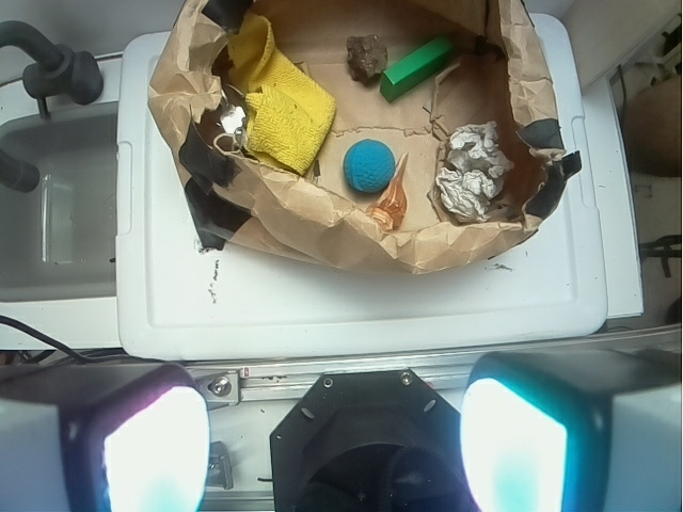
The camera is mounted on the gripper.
10 centimeters — is the spot at pixel x=490, y=284 closer than that to the camera?
=> no
please estimate depth for the spot at pixel x=567, y=114
Roughly is fine.
=> 30 centimeters
Is the spot at pixel x=46, y=152 nearer than 17 centimeters to the camera or not?
=> no
distance from camera to the spot at pixel x=485, y=96? Roughly is fine.
=> 30 centimeters
How far away from the viewer does the spot at pixel x=299, y=290 sit? Roughly is fine.
=> 29 centimeters
i need the depth for the spot at pixel x=173, y=334
Roughly is fine.
=> 29 centimeters
